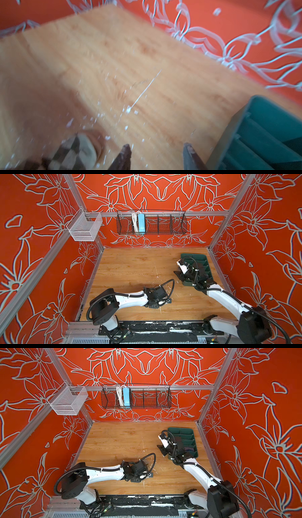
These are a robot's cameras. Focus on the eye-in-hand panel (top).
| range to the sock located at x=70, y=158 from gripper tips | 230 millimeters |
